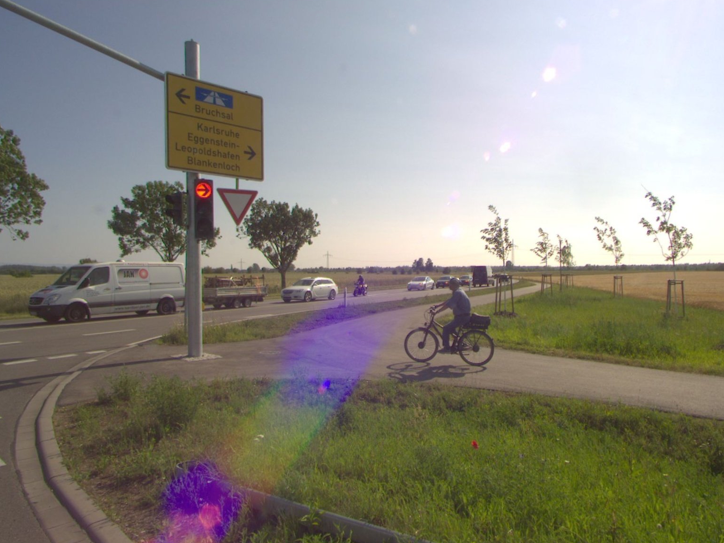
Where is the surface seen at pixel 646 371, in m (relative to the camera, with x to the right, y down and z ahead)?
(5.63, 1.90, 8.89)

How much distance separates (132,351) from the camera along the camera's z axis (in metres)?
9.88

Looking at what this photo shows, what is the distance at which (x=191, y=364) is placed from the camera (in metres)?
8.70

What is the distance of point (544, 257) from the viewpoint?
3258cm

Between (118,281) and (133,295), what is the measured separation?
31.5 inches

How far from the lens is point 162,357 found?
364 inches

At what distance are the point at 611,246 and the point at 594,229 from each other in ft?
6.43

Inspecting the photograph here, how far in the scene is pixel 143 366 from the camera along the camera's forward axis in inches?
329

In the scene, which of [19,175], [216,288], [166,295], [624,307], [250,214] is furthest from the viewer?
[19,175]

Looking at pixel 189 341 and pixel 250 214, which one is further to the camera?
pixel 189 341

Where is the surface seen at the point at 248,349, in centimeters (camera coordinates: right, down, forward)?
(-258, 170, 1069)

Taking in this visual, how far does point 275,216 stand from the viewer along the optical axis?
47.5 meters

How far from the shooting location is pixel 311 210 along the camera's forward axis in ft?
166

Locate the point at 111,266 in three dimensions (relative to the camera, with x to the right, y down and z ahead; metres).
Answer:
(-10.03, -0.18, 19.13)

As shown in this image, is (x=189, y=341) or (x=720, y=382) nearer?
(x=720, y=382)

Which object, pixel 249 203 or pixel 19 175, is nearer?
pixel 249 203

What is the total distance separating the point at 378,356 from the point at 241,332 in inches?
179

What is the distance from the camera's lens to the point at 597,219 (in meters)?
36.3

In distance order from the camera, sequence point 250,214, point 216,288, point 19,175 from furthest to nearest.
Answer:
point 19,175, point 216,288, point 250,214

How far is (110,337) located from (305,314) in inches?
314

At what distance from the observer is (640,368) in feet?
30.6

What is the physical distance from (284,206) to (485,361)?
134 feet

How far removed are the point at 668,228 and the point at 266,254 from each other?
3912 cm
